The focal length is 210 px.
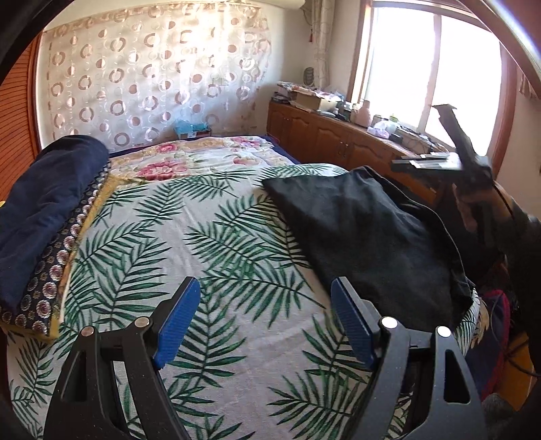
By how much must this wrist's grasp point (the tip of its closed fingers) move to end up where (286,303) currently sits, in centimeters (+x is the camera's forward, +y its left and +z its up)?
(6.8, -2.1, -4.2)

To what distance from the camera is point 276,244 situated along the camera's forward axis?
0.26 m

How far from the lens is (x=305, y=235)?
10.36 inches

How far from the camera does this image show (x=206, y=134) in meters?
1.67

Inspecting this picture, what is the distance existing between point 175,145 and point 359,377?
1392 millimetres

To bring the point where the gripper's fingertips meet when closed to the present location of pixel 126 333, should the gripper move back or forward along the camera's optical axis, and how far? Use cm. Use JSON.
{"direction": "back", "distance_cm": 7.1}

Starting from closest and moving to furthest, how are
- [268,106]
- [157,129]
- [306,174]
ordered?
1. [306,174]
2. [157,129]
3. [268,106]

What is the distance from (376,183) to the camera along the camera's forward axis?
35.2 cm

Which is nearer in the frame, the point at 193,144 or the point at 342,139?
the point at 193,144

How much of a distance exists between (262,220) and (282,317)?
0.15 meters

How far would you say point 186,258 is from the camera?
0.731 feet

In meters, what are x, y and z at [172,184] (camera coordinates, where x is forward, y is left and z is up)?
(0.333, 0.163, 0.073)

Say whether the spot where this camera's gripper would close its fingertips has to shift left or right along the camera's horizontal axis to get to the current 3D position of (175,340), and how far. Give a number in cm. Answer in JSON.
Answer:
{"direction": "left", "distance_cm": 3.8}

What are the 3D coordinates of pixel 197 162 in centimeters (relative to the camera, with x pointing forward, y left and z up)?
(100.2, 35.1, 33.0)

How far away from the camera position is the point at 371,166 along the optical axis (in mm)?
1263

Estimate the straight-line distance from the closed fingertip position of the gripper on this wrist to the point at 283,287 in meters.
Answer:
0.09

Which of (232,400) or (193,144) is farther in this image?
(193,144)

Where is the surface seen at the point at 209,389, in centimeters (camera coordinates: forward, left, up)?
(12.2, 4.4, -12.7)

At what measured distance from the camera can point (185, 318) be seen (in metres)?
0.09

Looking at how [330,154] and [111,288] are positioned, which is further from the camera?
[330,154]

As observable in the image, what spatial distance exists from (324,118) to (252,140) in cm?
64.6

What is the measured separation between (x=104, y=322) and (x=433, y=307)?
1.169 feet

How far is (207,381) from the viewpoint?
0.13 metres

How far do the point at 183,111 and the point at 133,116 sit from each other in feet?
1.56

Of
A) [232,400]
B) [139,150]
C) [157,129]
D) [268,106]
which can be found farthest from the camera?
[268,106]

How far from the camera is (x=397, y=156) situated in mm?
1070

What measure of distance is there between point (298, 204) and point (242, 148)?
41.87 inches
